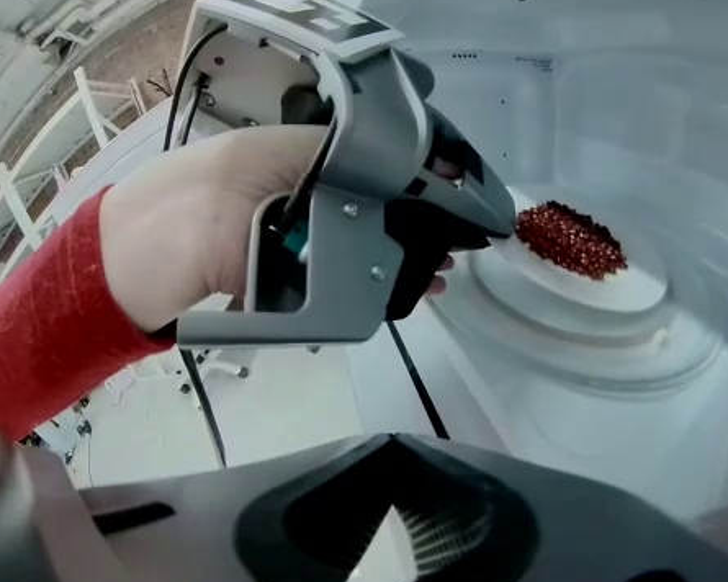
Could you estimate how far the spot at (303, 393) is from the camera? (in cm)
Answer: The camera is 102.2 cm from the spot at (303, 393).
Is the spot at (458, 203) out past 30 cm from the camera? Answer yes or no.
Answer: no
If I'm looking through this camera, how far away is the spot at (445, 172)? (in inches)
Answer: Maybe 4.7 in.
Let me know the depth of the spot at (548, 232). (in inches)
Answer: Maybe 5.9 in.
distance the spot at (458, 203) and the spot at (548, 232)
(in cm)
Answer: Roughly 8.7 cm in a straight line.
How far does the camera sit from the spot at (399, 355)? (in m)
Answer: Somewhere near 0.205 m.
